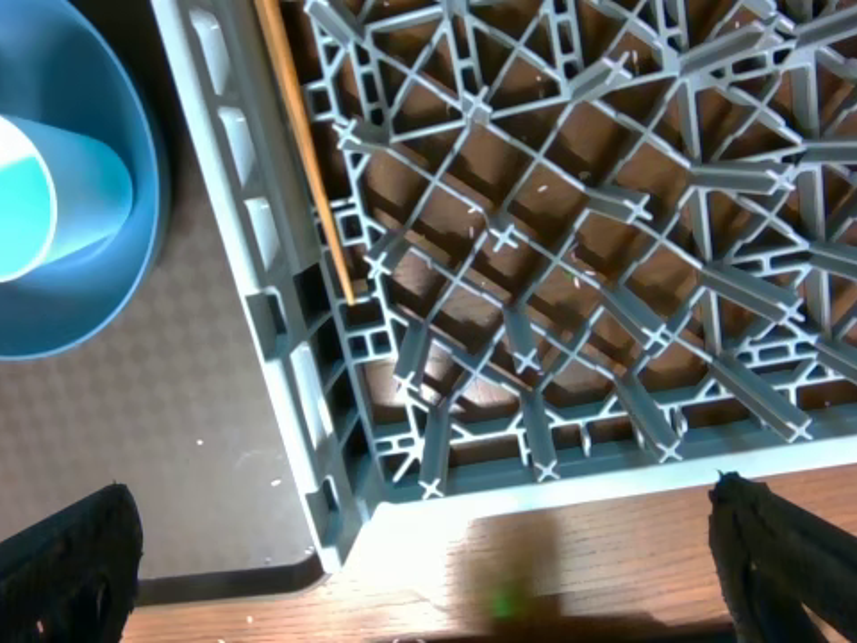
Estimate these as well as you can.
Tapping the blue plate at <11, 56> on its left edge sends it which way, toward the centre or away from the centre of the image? Toward the centre
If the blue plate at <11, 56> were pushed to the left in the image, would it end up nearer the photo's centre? No
